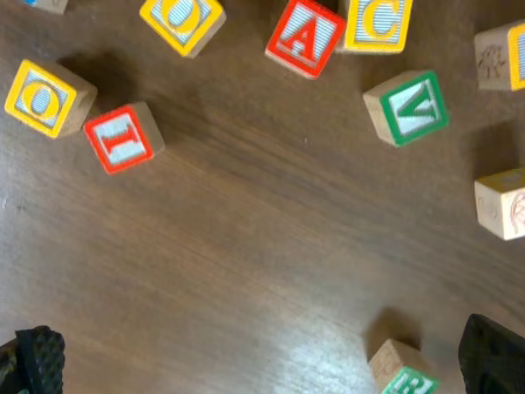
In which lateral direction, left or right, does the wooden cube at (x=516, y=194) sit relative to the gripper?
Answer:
Right.
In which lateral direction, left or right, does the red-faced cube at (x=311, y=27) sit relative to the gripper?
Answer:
Right.
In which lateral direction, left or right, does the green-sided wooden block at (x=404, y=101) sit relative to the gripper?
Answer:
Right.
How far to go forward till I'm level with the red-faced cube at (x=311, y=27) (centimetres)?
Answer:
~13.6 centimetres.
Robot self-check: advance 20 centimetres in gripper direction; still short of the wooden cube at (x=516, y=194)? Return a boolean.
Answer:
False
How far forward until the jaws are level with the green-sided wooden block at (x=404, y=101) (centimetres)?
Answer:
~13.2 centimetres.
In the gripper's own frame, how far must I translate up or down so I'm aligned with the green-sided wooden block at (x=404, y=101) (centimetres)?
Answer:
3.7 centimetres up.
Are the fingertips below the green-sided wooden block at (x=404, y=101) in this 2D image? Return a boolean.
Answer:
True.
